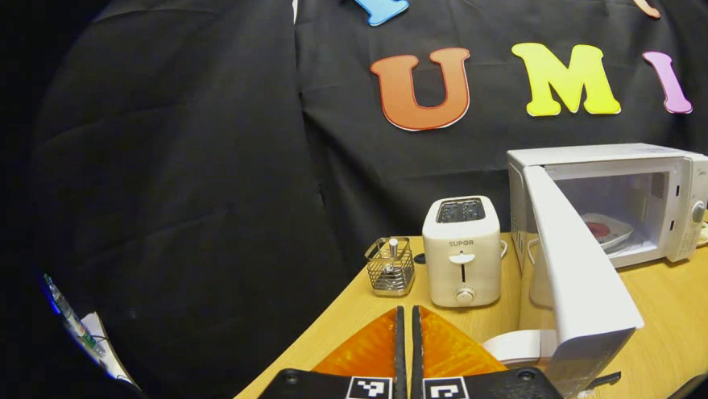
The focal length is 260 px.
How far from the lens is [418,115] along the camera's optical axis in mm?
692

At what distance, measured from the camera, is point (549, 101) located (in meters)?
0.540

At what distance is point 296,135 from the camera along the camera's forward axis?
754mm

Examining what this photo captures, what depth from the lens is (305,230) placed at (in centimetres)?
78.6

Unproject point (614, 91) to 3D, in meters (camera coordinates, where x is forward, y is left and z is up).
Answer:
(0.419, -0.779, 0.407)

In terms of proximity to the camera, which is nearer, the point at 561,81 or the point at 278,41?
the point at 561,81

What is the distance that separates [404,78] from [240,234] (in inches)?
26.93

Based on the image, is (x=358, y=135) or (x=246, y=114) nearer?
(x=246, y=114)

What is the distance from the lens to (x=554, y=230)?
11.9 centimetres

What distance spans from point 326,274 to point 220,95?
69.8cm

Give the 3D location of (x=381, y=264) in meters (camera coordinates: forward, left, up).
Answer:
(0.453, -0.046, -0.134)

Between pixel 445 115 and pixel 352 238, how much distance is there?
20.77 inches

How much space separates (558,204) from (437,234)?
0.648 feet

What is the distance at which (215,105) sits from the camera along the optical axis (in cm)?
58.0

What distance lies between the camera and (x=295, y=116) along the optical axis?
2.443 feet

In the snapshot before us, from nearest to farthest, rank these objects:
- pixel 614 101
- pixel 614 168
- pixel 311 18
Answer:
pixel 614 168, pixel 614 101, pixel 311 18

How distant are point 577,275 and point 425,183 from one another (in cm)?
65.9

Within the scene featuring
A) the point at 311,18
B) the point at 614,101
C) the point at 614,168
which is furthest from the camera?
the point at 311,18

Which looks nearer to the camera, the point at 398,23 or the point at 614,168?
the point at 614,168

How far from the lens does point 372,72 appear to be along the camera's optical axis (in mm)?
711

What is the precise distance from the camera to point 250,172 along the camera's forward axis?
67.2cm

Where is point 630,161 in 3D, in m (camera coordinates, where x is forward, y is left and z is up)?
(0.206, -0.393, 0.066)

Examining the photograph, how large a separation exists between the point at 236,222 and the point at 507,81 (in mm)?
884
